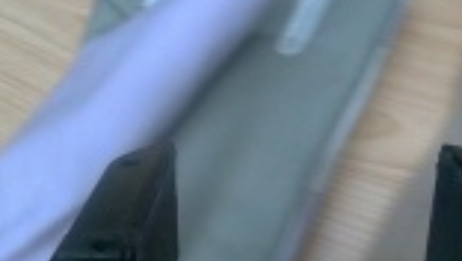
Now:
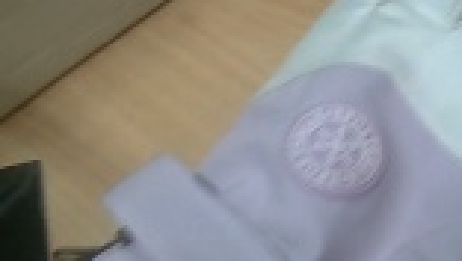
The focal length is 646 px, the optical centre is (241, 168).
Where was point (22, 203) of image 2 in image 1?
on the gripper
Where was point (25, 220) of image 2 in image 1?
on the gripper
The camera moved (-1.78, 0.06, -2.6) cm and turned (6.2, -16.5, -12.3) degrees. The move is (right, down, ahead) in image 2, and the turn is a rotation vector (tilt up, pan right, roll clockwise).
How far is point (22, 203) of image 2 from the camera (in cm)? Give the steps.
Match in image 1: it moves with the camera, so can't triangulate
Estimated depth ≈ 8.3 cm
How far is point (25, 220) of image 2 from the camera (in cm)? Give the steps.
Match in image 1: it moves with the camera, so can't triangulate
Estimated depth ≈ 8.3 cm
